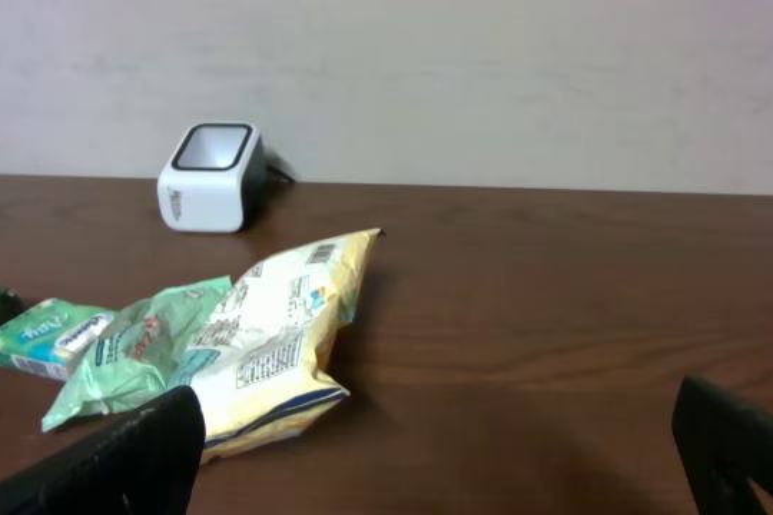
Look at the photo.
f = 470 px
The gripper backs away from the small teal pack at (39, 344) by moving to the right.
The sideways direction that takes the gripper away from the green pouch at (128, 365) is right.
